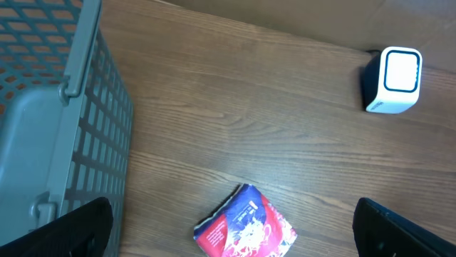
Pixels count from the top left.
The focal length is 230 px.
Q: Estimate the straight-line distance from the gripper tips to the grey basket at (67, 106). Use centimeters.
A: 19 cm.
